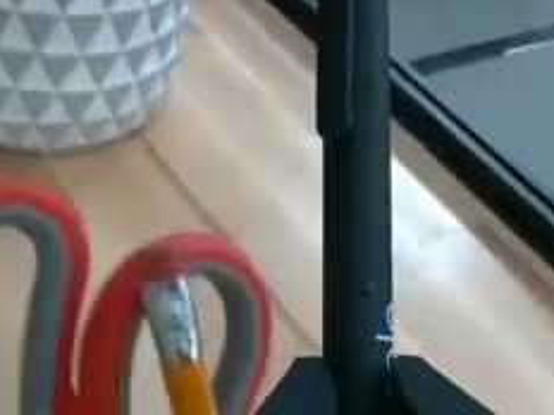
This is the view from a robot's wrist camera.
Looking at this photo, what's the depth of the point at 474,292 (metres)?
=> The point at 474,292 sits about 0.352 metres away.
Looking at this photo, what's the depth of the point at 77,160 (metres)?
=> The point at 77,160 sits about 0.351 metres away.
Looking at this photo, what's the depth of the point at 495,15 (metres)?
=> The point at 495,15 sits about 2.218 metres away.
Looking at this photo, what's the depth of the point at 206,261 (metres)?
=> The point at 206,261 sits about 0.149 metres away.
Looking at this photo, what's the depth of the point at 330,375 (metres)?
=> The point at 330,375 sits about 0.098 metres away.
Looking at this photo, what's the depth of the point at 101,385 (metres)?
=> The point at 101,385 sits about 0.151 metres away.
